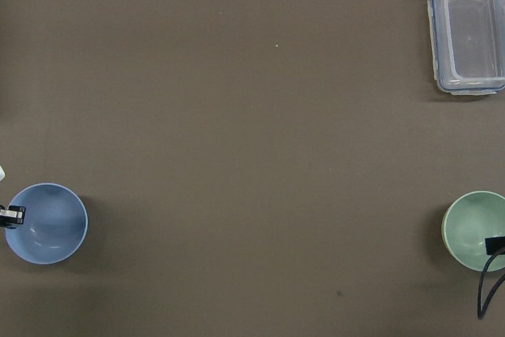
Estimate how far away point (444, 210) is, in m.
0.840
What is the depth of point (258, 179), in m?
0.853
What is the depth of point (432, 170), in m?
0.856
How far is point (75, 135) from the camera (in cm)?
87.1
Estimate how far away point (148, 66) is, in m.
0.884
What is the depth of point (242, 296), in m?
0.837
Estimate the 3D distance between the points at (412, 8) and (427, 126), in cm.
22.6
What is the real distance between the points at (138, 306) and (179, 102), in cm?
37.6
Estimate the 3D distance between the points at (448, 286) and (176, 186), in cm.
51.7
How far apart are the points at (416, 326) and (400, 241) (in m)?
0.148
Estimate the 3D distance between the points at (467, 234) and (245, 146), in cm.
42.6
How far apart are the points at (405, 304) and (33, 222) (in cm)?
67.2
